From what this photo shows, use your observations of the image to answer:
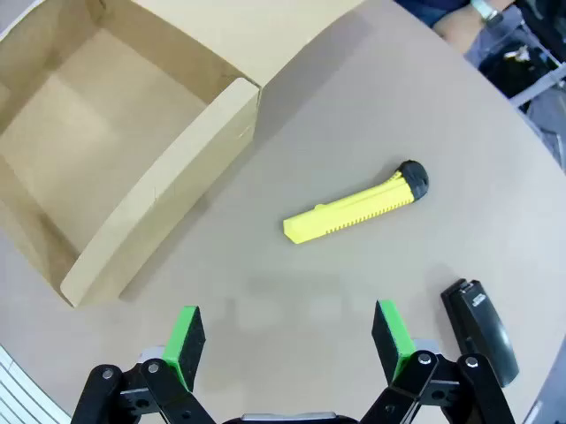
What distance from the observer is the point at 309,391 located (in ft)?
0.817

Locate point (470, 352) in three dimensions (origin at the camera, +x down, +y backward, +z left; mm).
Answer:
(133, -263, -186)

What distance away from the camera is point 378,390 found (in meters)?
0.258

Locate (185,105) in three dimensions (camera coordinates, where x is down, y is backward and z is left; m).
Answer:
(-0.102, -0.270, 0.089)

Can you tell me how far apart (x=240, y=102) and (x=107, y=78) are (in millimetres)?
179

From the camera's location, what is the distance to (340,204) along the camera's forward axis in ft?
0.878

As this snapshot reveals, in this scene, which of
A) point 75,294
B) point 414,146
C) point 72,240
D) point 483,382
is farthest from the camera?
point 414,146

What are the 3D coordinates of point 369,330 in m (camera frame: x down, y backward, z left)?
(0.099, -0.265, -0.075)

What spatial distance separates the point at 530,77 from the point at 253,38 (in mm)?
1711

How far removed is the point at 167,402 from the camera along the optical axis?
0.253 ft

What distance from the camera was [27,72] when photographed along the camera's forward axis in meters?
0.223

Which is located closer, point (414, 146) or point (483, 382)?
point (483, 382)

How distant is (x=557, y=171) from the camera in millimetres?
341

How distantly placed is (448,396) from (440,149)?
0.912 feet

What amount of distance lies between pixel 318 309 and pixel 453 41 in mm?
425

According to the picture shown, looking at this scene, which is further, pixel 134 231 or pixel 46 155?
pixel 46 155

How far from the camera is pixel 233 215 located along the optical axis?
0.262 m

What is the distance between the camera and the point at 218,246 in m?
0.256

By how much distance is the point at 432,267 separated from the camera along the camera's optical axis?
28.4cm

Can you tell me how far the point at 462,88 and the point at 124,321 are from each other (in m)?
0.434

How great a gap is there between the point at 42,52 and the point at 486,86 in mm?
518

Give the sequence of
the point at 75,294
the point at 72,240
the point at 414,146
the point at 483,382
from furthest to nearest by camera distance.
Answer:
1. the point at 414,146
2. the point at 72,240
3. the point at 75,294
4. the point at 483,382

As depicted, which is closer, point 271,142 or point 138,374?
point 138,374
